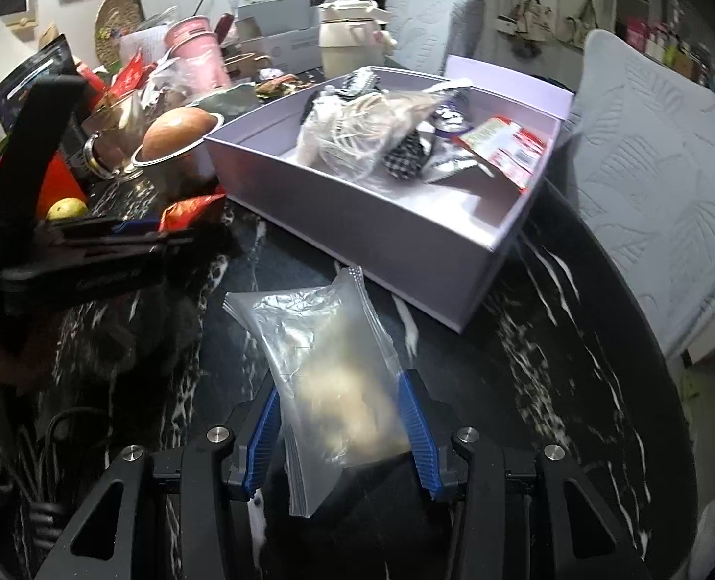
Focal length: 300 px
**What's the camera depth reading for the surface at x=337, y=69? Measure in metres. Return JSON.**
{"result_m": 0.364}

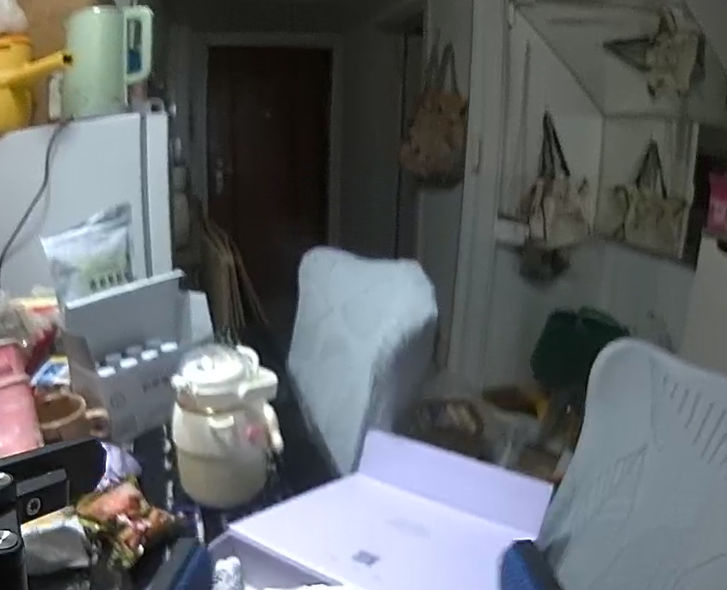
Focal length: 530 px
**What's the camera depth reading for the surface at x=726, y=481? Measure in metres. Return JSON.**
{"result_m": 0.386}

